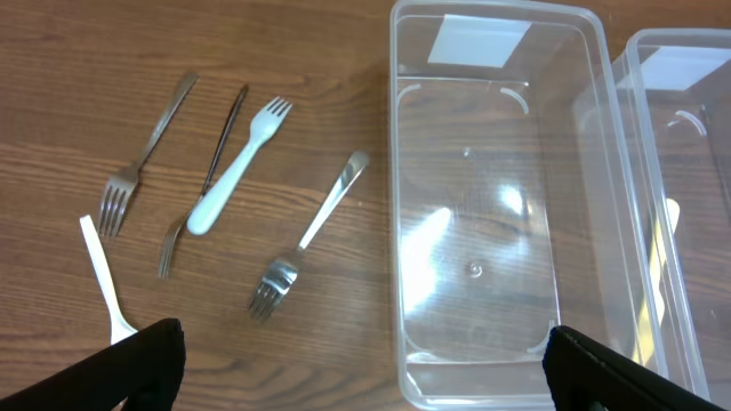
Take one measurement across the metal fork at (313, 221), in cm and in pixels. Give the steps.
Real size ≈ 18.5 cm
Opposite edges: (254, 317), (358, 150)
Apparent size = √((358 − 254)² + (317 − 150)²) = 197 px
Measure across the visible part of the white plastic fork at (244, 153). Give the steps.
Real size ≈ 15.9 cm
Opposite edges: (192, 232), (282, 98)
Apparent size = √((282 − 192)² + (232 − 98)²) = 161 px
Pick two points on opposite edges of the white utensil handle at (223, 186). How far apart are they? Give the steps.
Real size ≈ 10.1 cm
Opposite edges: (192, 233), (252, 144)
Apparent size = √((252 − 192)² + (233 − 144)²) = 107 px
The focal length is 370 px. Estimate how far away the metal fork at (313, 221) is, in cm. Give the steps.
Distance from the camera = focal length × real size ÷ apparent size = 370 × 18.5 ÷ 197 = 34.7 cm
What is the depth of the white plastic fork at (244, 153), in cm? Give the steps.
Distance from the camera = focal length × real size ÷ apparent size = 370 × 15.9 ÷ 161 = 36.5 cm
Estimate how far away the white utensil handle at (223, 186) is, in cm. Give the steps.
Distance from the camera = focal length × real size ÷ apparent size = 370 × 10.1 ÷ 107 = 34.9 cm
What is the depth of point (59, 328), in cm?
31.2
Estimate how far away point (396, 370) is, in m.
0.327
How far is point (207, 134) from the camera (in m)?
0.367
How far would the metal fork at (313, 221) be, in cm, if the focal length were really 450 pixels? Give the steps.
Distance from the camera = focal length × real size ÷ apparent size = 450 × 18.5 ÷ 197 = 42.3 cm
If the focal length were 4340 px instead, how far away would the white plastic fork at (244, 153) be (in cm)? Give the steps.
Distance from the camera = focal length × real size ÷ apparent size = 4340 × 15.9 ÷ 161 = 428.6 cm
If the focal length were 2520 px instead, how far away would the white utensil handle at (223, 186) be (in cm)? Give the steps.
Distance from the camera = focal length × real size ÷ apparent size = 2520 × 10.1 ÷ 107 = 237.9 cm
